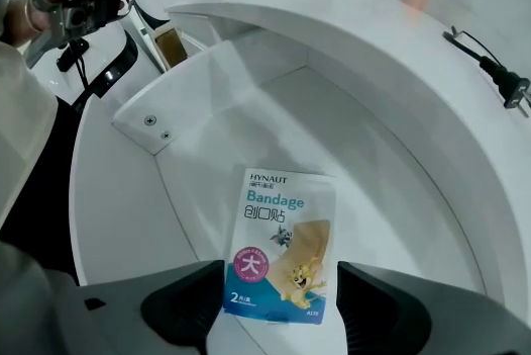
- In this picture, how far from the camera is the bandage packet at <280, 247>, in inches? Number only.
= 4.9
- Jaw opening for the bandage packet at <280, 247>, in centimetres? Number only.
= 9.0
